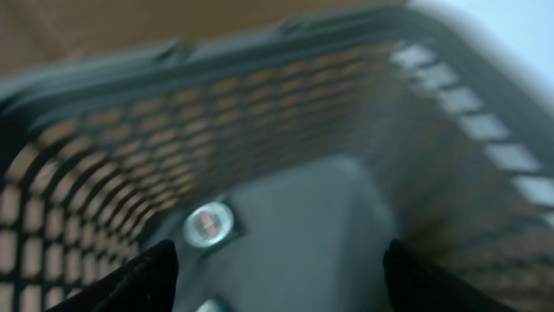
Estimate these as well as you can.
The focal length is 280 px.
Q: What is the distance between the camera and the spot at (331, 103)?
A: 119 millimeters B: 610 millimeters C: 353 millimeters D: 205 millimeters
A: C
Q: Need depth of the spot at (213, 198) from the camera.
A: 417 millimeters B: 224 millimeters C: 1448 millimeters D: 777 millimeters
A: A
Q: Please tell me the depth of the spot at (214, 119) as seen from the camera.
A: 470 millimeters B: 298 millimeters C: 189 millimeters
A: B
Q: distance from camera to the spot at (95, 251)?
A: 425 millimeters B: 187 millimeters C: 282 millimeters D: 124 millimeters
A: C
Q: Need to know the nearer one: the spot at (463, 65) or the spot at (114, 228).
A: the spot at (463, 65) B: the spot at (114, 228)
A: A
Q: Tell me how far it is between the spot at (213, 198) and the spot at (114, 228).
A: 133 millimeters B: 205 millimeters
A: A
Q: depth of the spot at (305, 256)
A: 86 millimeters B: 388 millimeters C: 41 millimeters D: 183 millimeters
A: B
